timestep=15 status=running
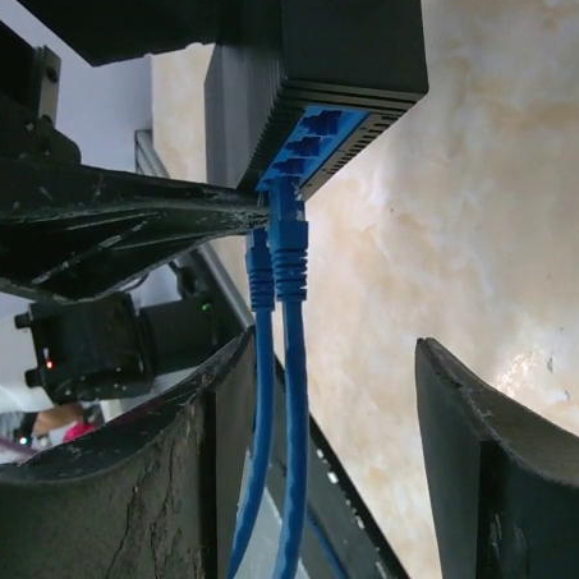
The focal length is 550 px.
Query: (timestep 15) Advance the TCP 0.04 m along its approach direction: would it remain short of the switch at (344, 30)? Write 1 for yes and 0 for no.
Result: 0
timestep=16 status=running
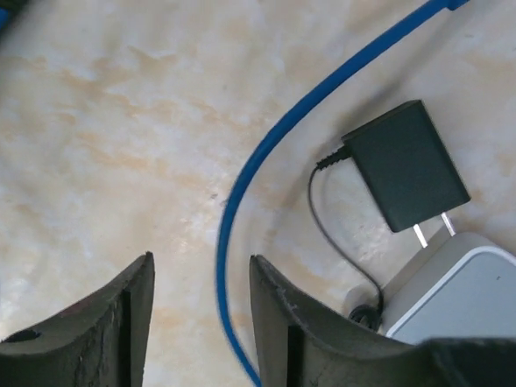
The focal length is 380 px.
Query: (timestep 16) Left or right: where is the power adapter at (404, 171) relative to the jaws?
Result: right
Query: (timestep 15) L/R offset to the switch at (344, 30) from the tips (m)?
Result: right by 0.003 m
